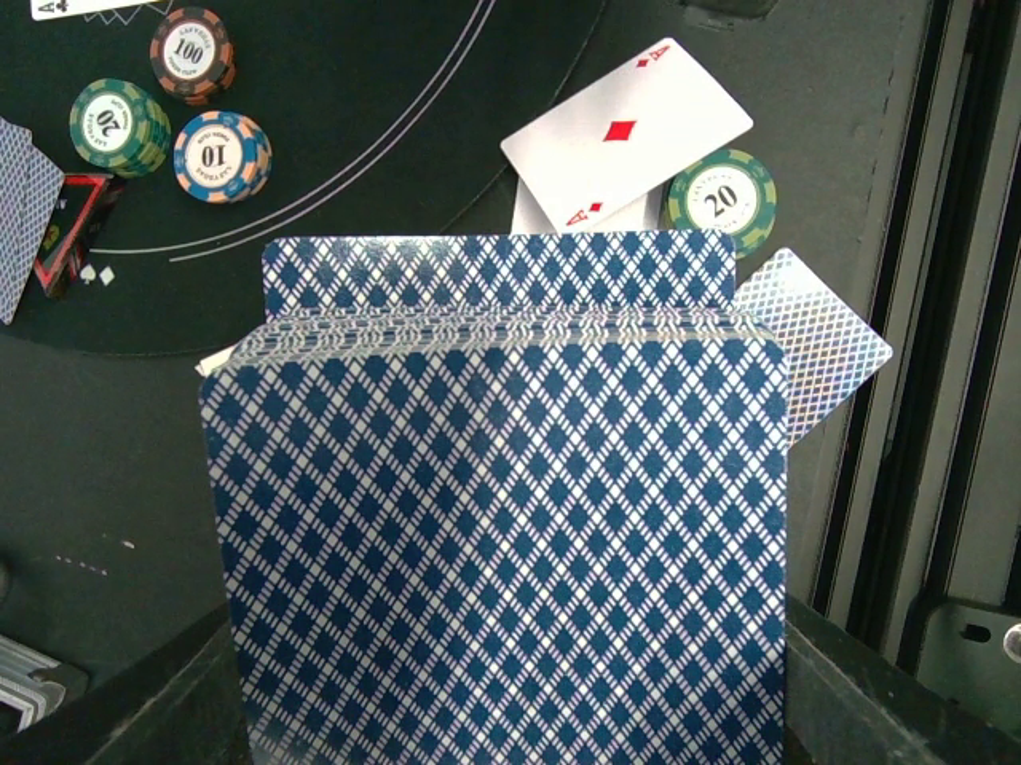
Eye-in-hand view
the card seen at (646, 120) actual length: 8.3cm.
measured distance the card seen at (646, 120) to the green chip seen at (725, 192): 4.5cm.
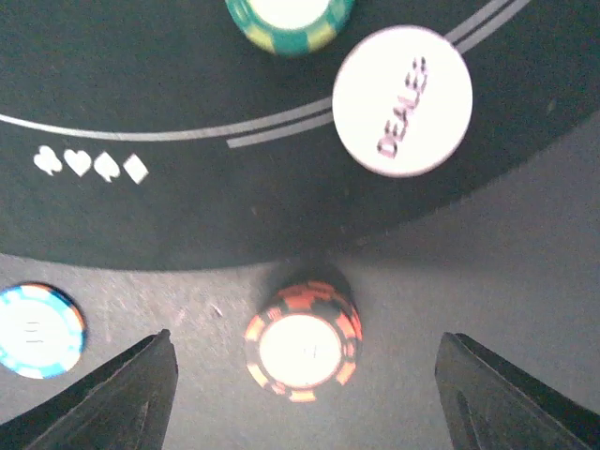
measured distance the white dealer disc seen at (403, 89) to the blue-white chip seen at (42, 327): 16.5cm.
